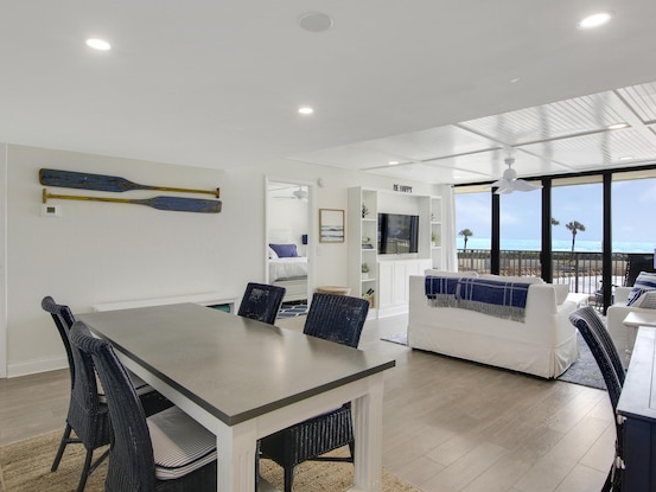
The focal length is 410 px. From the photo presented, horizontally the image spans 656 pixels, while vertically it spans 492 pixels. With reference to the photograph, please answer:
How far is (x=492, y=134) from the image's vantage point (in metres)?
4.62

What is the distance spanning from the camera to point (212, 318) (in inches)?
106

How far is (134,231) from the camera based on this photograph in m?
4.40

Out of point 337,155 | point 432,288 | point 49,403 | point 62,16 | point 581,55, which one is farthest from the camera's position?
point 337,155

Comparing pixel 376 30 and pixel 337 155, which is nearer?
pixel 376 30

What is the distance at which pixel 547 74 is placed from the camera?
2290mm

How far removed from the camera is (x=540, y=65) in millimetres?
2174

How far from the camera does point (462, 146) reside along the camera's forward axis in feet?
16.9

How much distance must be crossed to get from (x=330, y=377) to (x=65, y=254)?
3580 mm

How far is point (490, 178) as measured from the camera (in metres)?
7.98

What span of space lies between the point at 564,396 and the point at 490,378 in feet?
2.01

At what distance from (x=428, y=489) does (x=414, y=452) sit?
0.38 meters

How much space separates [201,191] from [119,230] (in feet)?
3.43

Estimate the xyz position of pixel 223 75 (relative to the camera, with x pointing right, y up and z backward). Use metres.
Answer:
(-0.58, 0.94, -2.22)

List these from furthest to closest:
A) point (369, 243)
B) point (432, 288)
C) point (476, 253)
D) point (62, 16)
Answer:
point (476, 253)
point (369, 243)
point (432, 288)
point (62, 16)

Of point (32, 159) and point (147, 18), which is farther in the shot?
point (32, 159)

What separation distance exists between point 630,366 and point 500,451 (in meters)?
1.31

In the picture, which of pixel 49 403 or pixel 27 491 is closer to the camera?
pixel 27 491

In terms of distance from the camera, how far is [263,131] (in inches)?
132

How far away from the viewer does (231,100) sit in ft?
8.57

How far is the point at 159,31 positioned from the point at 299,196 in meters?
6.52

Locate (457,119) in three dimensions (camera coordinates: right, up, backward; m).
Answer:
(0.97, 0.95, -3.12)

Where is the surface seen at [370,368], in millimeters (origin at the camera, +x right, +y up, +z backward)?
(173, -503, -1695)
